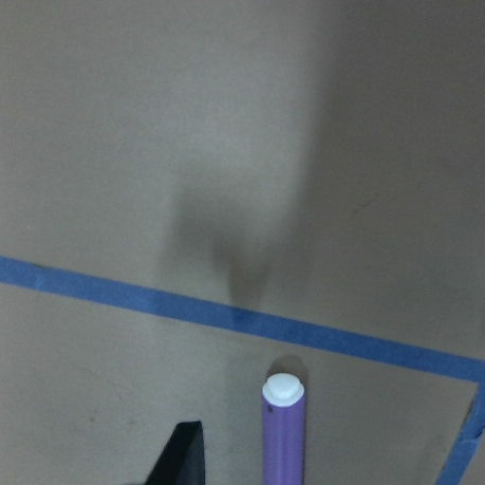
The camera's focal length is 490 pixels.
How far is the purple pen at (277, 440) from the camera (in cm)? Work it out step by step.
True size: about 1.5 cm
Edges: (263, 440), (303, 440)
Size in the image = 303 - 263 = 40 px
Depth = focal length * true size / size in the image = 490 * 1.5 / 40 = 18.4 cm
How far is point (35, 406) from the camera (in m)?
0.188
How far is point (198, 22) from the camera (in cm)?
14.4
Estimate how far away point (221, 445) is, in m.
0.198
